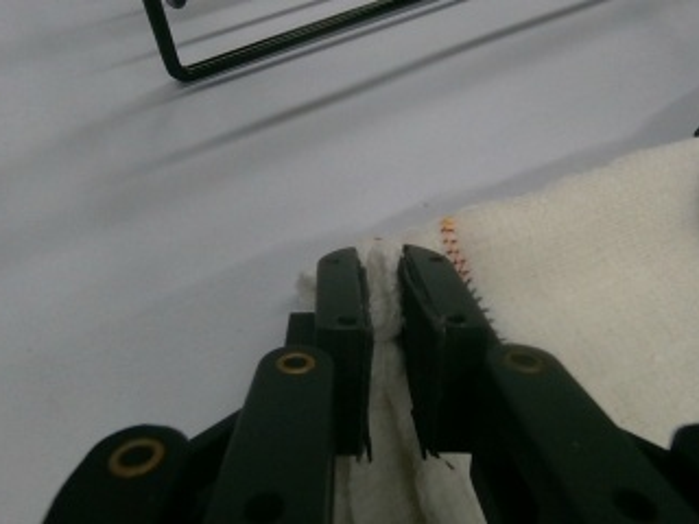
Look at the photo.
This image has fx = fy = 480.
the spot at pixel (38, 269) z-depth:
0.112 m
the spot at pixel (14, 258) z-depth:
0.112 m
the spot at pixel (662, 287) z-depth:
0.103 m
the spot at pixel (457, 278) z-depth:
0.084 m
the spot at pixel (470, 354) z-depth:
0.072 m
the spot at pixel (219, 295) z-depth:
0.116 m
